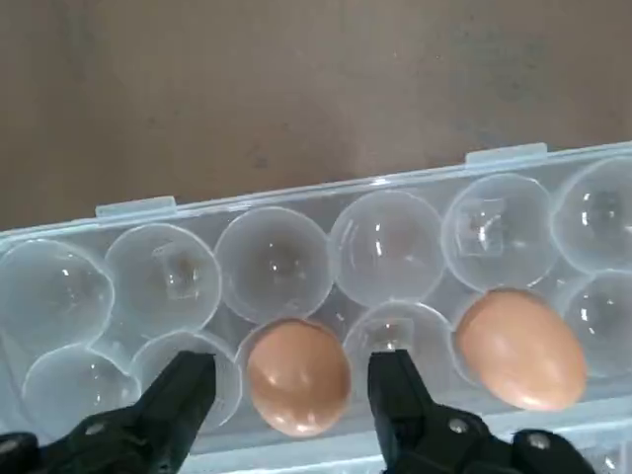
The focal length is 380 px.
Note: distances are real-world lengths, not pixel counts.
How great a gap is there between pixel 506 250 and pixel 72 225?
18.0 cm

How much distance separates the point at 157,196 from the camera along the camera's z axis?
0.179 m

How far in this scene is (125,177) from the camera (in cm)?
17.8

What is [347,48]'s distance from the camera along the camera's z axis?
0.170 metres

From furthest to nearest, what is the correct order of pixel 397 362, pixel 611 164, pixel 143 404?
pixel 611 164 > pixel 397 362 > pixel 143 404

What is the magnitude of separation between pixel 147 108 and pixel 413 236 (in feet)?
0.435

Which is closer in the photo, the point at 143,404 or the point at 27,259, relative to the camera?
the point at 143,404

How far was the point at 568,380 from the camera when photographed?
0.142 metres

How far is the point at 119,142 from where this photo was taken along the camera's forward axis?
175mm

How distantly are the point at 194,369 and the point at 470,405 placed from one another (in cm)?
12.3

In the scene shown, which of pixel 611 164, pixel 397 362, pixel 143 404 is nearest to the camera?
pixel 143 404

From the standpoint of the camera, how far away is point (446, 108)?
0.175m

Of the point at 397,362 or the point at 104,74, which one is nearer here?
the point at 397,362

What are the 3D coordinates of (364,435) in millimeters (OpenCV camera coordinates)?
(21, 88, 172)

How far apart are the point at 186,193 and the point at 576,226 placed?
178 millimetres

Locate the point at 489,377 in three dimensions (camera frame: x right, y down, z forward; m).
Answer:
(0.069, 0.055, 0.153)

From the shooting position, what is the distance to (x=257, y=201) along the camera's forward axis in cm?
14.9

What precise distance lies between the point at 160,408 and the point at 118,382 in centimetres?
9.2

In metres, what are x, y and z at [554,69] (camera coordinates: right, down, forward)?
(0.107, -0.078, 0.172)

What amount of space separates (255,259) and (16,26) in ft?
0.481

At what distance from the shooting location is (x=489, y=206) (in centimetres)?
16.2

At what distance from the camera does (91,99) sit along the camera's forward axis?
17.2 centimetres
